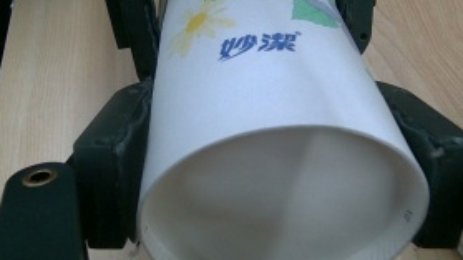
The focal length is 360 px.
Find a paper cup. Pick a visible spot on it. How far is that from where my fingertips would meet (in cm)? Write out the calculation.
Where the fingertips would meet: at (258, 108), depth ≈ 11.2 cm
Paper cup: at (286, 192), depth ≈ 6.6 cm
Ahead = object depth - fingertip depth = 6.6 - 11.2 = -4.6 cm
Right of the fingertips ≈ 0.2 cm
Down from the fingertips ≈ 1.3 cm
Straight-line distance = √(ahead² + right² + down²) = √((-4.6)² + 0.2² + 1.3²) = 4.8 cm
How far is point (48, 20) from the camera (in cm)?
26.3
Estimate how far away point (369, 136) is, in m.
0.058
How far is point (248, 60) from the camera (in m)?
0.066
